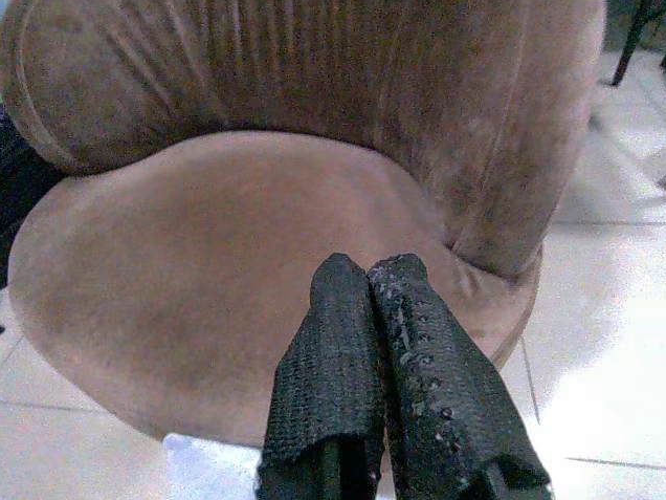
Operator: distance camera the point at 418,35
Tell me briefly.
Robot: About 0.546 m.
Operator: camera-to-point at 527,51 minus camera-to-point at 339,268? Tell me briefly.
Robot: Estimated 0.316 m.
Operator: Which is at a greater distance from the camera, the point at 436,328 or the point at 596,227? Answer in a sentence.
Robot: The point at 596,227 is more distant.
Operator: From the camera, how far is the point at 601,224? Tell me briefly.
Robot: Estimated at 1.027 m.
Operator: Looking at this photo, what's the depth of the point at 186,333? Tell me briefly.
Robot: Approximately 0.488 m.
